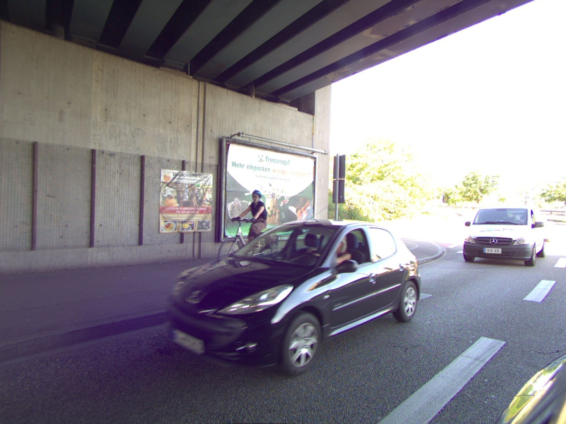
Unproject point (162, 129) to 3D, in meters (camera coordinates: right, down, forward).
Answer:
(-2.90, -1.92, 8.21)

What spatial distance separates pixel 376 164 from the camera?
5866 cm

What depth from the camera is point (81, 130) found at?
6.94m

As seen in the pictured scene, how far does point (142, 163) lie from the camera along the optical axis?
7.83m

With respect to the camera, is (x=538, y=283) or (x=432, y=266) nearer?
(x=538, y=283)

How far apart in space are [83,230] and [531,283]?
970 cm

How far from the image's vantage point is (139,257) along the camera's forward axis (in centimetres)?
785

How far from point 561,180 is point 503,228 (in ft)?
201

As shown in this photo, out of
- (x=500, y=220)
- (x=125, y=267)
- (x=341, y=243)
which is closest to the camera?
(x=341, y=243)

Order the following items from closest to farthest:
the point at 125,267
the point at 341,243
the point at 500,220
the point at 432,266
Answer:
the point at 341,243
the point at 125,267
the point at 432,266
the point at 500,220

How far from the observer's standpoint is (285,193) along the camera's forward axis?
11000 millimetres

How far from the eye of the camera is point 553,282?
27.2ft

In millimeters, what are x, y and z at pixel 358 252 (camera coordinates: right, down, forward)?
(999, 518, 4794)

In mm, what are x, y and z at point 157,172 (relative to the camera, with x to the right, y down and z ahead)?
(-2970, -892, 8117)

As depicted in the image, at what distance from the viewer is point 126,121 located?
7.59 meters

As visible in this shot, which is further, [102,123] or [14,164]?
[102,123]

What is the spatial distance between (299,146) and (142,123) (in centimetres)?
464

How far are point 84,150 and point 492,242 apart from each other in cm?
1181

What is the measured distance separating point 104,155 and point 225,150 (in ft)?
10.1

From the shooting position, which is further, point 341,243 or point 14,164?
point 14,164

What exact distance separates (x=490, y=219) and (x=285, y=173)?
811 centimetres

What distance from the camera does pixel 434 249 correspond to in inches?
573

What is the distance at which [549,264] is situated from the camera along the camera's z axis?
11222mm
